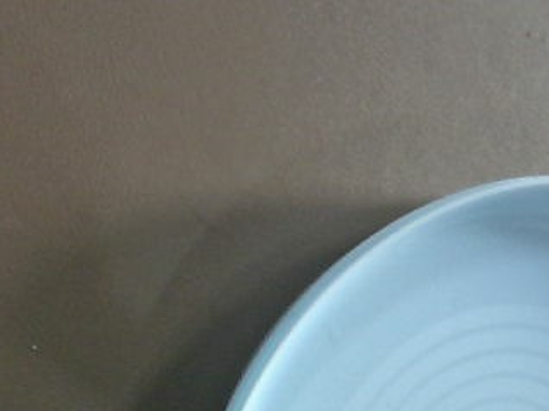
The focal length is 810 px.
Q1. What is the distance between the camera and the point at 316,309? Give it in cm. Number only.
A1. 19.1

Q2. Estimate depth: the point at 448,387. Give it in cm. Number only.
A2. 21.7

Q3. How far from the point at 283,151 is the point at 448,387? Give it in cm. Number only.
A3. 7.7

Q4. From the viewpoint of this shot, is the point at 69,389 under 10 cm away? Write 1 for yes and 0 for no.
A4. 0

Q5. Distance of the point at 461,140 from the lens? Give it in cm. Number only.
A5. 22.3

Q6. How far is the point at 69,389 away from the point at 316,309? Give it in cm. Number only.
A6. 6.2

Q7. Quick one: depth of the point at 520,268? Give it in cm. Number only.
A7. 22.0

